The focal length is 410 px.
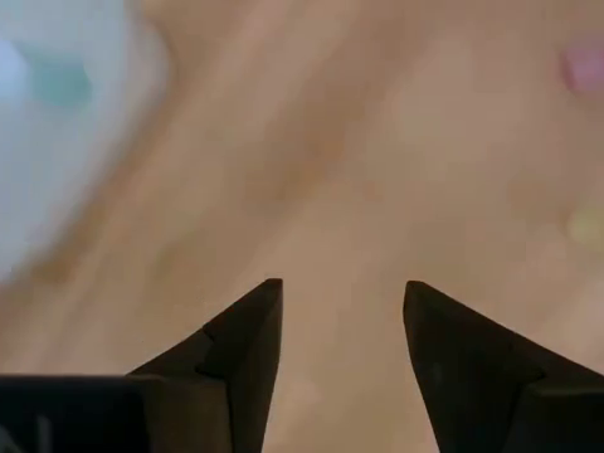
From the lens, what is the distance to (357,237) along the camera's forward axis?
271 mm

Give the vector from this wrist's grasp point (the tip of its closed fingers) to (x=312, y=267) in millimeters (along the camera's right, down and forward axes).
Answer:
(-4, 7, 167)

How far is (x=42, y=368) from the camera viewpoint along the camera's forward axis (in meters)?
0.293

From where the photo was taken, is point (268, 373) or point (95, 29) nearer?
point (268, 373)

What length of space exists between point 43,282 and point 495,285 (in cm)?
31.1

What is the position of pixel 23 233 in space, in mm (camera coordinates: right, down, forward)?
(-185, 5, 271)

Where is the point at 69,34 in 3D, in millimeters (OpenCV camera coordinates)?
(-138, -114, 243)

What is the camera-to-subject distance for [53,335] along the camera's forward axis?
0.288 meters

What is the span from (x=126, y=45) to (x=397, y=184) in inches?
7.32

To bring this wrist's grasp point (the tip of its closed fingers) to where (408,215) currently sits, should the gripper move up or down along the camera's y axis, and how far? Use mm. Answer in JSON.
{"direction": "up", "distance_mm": 27}

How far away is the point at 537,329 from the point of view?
11.18 inches

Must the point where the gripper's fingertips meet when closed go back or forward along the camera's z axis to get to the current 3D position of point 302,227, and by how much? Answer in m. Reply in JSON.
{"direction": "forward", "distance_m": 0.161}

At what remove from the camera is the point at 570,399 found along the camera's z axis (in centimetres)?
4.5

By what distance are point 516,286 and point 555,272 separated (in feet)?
0.091

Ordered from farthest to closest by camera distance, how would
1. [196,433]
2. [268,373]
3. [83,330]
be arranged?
[83,330] > [268,373] > [196,433]

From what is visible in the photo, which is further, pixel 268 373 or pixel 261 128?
pixel 261 128

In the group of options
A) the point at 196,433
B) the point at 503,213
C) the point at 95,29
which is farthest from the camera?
the point at 503,213

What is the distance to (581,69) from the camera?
0.246 m

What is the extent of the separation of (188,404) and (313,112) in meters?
0.227

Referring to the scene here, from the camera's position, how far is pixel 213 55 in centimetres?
24.7

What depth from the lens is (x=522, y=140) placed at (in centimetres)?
25.6

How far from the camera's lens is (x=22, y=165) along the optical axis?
0.262 m

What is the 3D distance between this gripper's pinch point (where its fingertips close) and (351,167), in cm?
16.4

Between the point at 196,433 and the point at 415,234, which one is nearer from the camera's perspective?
the point at 196,433

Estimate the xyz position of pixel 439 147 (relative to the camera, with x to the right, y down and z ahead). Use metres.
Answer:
(0.088, -0.050, 0.258)

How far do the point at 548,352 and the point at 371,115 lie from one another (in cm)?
21.0

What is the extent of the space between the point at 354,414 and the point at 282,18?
0.275m
